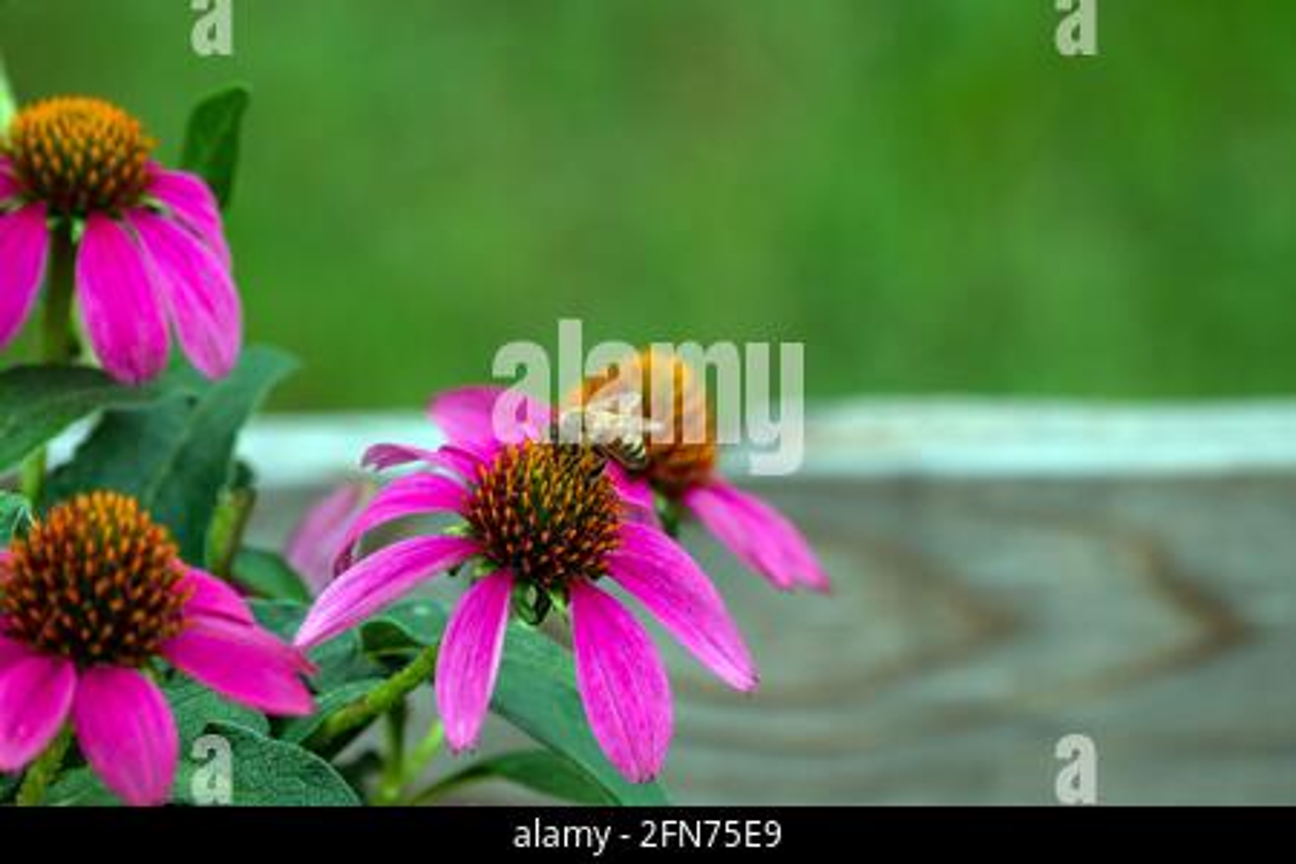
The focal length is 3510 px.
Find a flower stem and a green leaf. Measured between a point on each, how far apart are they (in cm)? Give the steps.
Flower stem: at (53, 341), depth ≈ 72.7 cm
Green leaf: at (514, 689), depth ≈ 67.5 cm
Offset across the image ≈ 11.9 cm
Depth offset = 72.7 - 67.5 = 5.2 cm
Total distance = √(offset across the image² + depth offset²) = √(11.9² + 5.2²) = 13.0 cm
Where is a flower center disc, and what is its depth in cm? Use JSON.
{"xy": [545, 514], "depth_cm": 62.9}
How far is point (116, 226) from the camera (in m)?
0.71
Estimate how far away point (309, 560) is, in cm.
78.7
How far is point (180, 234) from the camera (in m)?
0.71
